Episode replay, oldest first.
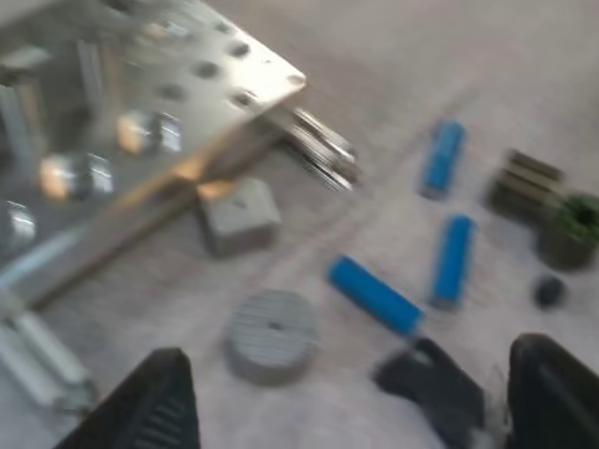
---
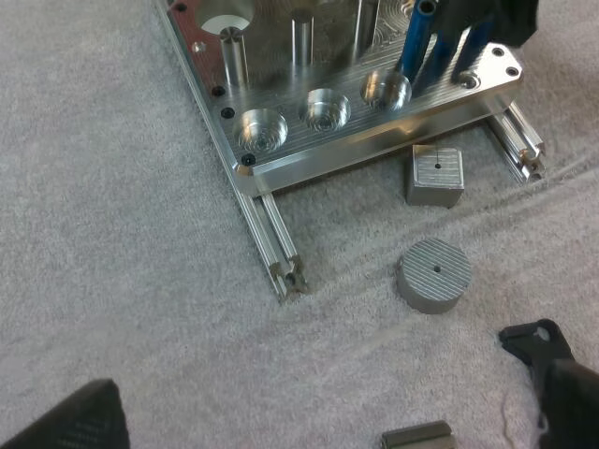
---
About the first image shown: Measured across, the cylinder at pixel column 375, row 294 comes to 21 mm.
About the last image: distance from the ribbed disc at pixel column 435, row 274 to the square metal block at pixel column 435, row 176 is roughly 82 mm
